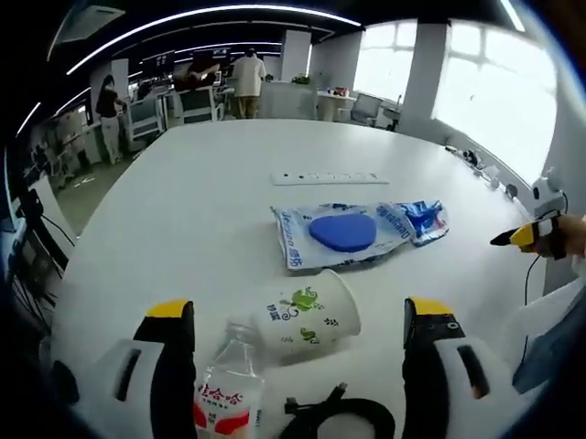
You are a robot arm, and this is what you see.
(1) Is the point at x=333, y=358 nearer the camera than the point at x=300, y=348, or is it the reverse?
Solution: point at x=300, y=348
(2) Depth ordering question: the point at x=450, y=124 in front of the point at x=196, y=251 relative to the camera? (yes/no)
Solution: No
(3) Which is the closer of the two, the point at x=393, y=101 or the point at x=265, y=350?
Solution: point at x=265, y=350
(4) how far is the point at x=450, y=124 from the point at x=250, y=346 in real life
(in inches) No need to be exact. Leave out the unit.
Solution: 114
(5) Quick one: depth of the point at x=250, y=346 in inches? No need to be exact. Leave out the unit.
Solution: 5
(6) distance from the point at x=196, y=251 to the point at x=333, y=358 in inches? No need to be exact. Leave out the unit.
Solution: 9
